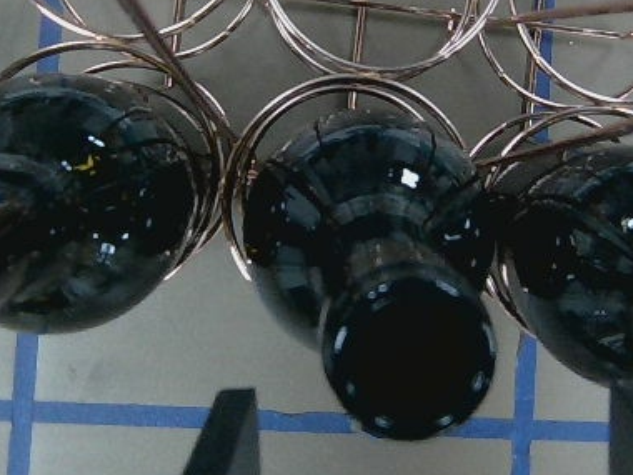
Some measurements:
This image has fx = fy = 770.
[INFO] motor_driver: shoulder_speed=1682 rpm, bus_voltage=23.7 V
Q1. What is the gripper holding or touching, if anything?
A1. Nothing; its fingers look empty.

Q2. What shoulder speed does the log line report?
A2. The log reports a shoulder speed of 1682 rpm.

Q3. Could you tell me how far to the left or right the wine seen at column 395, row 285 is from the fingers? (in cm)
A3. Best guess: 0.8 centimeters left.

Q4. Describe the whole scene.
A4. Three shiny, dark, bottle-like objects rest in a rack made of looped coppery wire, and the middle one has its narrower end pointing toward the camera. The surface beneath is grey and marked with crossing blue lines. Dark gripper fingers poke in at the bottom of the view.

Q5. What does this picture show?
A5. It shows three dark, glossy, rounded objects that look like bottles sitting in a coppery wire rack, seen from close up.

